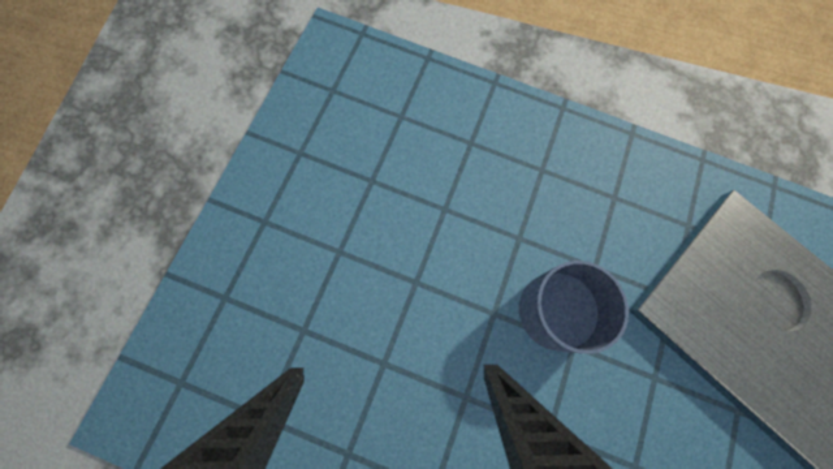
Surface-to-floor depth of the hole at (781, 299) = 5 mm
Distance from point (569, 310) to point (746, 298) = 104 mm
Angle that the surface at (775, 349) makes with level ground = 0 degrees
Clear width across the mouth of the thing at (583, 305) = 43 mm
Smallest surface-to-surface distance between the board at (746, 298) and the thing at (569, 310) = 21 mm
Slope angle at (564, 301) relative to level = 0 degrees
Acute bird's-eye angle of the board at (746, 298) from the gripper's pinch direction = 45 degrees
